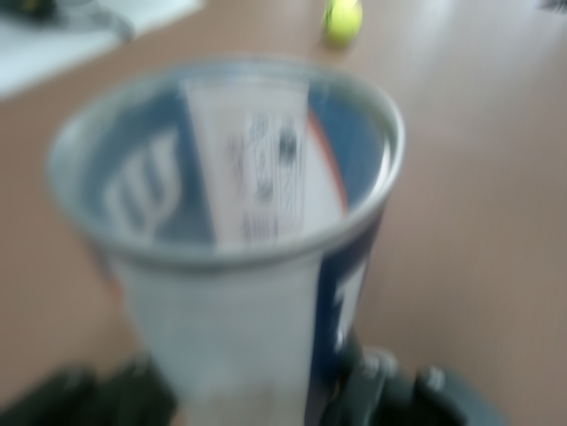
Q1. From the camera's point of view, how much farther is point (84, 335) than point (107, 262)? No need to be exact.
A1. Roughly 17 centimeters farther from the camera.

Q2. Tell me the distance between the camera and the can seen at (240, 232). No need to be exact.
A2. 17 centimeters or so.

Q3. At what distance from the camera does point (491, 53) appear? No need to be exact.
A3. 66 centimeters or so.

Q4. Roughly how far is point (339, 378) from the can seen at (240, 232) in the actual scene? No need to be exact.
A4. I'd say 8 centimeters.

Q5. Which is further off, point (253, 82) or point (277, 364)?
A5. Farther: point (253, 82)

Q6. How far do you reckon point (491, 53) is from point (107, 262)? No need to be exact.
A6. approx 80 centimeters

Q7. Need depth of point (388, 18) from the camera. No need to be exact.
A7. I'd estimate 72 centimeters.

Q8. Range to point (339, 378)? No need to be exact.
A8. Estimated at 13 centimeters.

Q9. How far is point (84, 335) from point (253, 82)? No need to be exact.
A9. Best guess: 22 centimeters.

